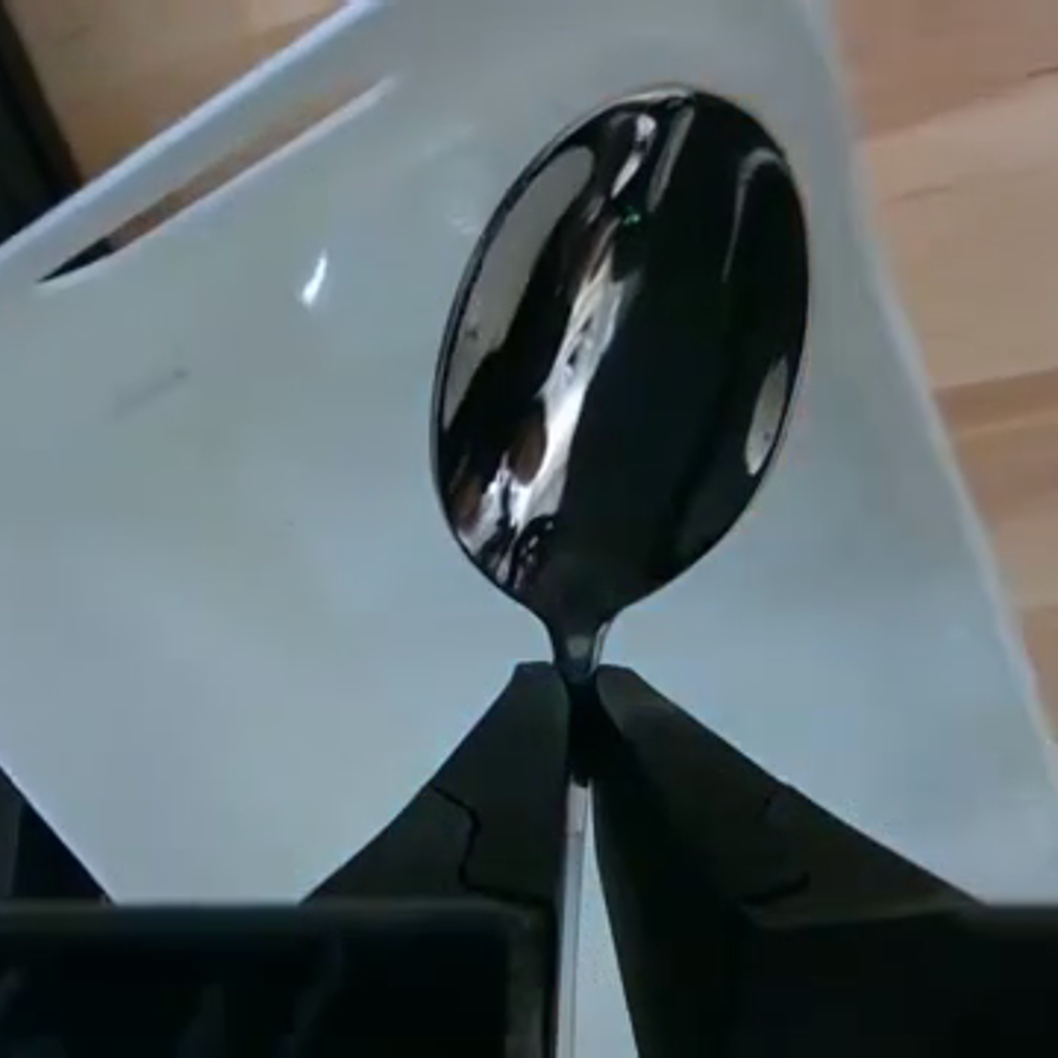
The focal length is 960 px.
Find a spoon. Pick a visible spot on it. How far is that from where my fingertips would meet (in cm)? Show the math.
Where the fingertips would meet: at (578, 704), depth ≈ 11.0 cm
Spoon: at (630, 318), depth ≈ 9.4 cm
Ahead = object depth - fingertip depth = 9.4 - 11.0 = -1.6 cm
Right of the fingertips ≈ 0.4 cm
Down from the fingertips ≈ -4.1 cm
Straight-line distance = √(ahead² + right² + down²) = √((-1.6)² + 0.4² + (-4.1)²) = 4.4 cm
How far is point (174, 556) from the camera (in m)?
0.222
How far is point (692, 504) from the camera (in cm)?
9.8
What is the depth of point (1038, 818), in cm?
20.7
